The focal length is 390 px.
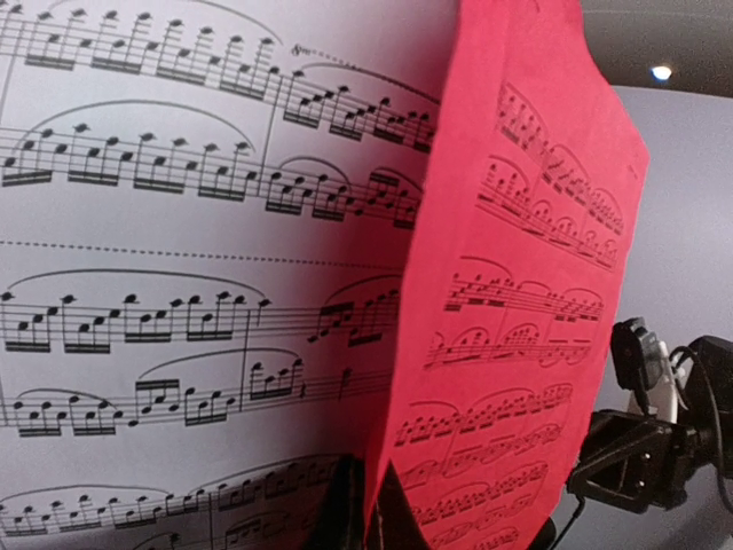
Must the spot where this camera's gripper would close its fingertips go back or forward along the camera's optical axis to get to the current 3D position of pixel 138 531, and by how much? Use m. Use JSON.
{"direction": "back", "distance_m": 0.029}

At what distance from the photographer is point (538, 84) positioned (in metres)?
0.107

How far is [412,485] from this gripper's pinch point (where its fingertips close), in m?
0.038

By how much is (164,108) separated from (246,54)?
0.018 meters

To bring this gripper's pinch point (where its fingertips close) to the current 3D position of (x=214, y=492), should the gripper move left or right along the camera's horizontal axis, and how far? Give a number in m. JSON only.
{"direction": "left", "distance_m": 0.035}

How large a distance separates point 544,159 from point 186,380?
0.397 feet

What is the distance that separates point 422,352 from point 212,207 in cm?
6.5

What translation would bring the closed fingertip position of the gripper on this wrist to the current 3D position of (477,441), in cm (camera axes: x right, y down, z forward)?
(4.3, 1.4, 4.2)

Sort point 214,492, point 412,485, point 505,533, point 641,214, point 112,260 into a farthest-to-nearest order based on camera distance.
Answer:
point 641,214 → point 505,533 → point 412,485 → point 214,492 → point 112,260

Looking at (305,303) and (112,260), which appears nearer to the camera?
(112,260)

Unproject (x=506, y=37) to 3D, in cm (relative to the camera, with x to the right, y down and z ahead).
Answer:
(4.0, -6.6, 9.2)

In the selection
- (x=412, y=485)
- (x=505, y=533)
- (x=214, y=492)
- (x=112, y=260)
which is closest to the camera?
(x=112, y=260)

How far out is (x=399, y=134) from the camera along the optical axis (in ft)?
0.281

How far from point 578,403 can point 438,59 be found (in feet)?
0.594

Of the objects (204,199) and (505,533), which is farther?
(505,533)

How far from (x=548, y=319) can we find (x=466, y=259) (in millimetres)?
60

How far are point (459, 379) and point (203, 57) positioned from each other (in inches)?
4.37

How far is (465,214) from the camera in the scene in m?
0.099

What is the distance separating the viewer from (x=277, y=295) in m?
0.077

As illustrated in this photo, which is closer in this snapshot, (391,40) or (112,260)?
(112,260)

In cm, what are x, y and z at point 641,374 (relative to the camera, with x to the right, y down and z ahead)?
(20.6, 7.7, 23.1)

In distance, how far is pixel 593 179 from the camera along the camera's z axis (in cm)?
13.8

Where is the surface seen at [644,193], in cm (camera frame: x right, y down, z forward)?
(45.6, -12.5, 51.4)

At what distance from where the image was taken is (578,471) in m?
0.204

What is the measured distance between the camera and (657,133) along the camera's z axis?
1.601 feet

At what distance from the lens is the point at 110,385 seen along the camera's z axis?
0.193 feet

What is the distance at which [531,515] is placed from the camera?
0.181m
